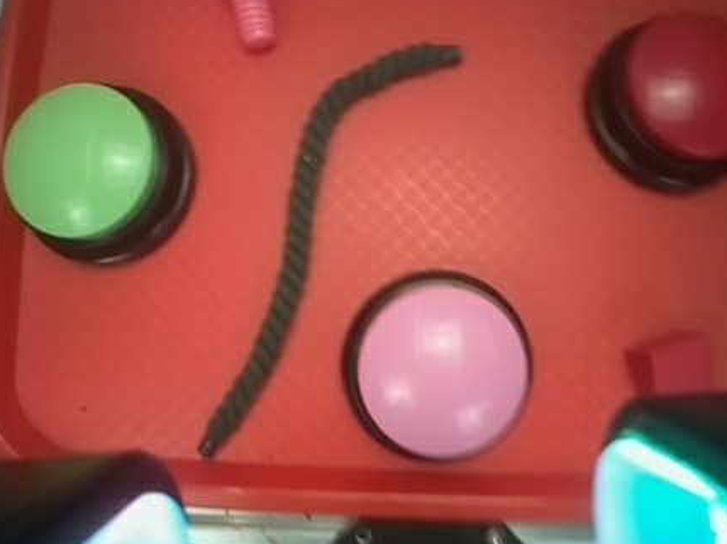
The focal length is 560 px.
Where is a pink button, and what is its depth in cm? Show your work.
Location: (439, 365)
Edges: (344, 366), (531, 366)
Size in pixels = 531 - 344 = 187 px
Real size ≈ 8.0 cm
Distance from the camera = focal length × real size / size in pixels = 560 × 8.0 / 187 = 24.0 cm
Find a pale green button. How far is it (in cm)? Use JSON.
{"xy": [87, 165], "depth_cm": 23.9}
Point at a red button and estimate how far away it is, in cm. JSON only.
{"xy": [693, 94], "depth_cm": 24.5}
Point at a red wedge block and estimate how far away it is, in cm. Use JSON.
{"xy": [670, 361], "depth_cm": 25.0}
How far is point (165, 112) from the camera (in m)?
0.266
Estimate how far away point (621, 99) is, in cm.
25.5
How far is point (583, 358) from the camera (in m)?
0.268
